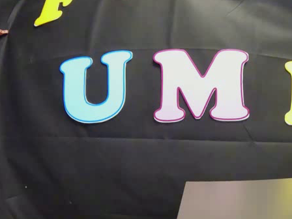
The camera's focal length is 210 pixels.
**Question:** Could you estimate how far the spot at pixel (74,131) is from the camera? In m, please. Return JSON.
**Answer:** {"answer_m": 0.867}

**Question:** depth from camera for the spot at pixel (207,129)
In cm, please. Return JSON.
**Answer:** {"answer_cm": 76.2}

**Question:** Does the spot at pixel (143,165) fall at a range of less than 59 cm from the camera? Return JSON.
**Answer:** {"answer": false}

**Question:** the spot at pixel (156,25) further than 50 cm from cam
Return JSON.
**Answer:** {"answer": true}

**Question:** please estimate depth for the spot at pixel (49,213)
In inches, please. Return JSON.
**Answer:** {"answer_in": 36.1}

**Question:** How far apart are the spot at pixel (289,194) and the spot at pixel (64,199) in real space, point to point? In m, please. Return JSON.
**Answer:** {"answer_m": 0.945}

